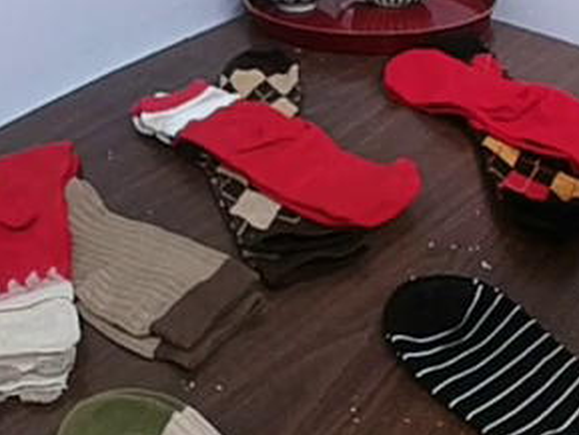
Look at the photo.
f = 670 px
How far into the scene is the spot at [499, 273], counting from the camera? Write numbers in words.
forty-one centimetres

How far into the scene is the spot at [333, 387], counting from the camera? Write numbers in words.
thirty-five centimetres

How far into the scene is the spot at [135, 323], counting from the camera? Write numbers in words.
thirty-eight centimetres

How far into the scene is the spot at [335, 229], counting from the camera? Write numbers in words.
forty-three centimetres

How far into the scene is the spot at [161, 13], counting from the camera? Write numbers in words.
seventy-three centimetres

How far into the scene is the spot at [345, 257], counting from the camera? Write numbers in words.
forty-two centimetres

the depth at the spot at [541, 307]? Write numbers in words.
thirty-eight centimetres

Tell me the distance between the spot at [541, 307] and the spot at [499, 273]. Write numbers in words.
four centimetres

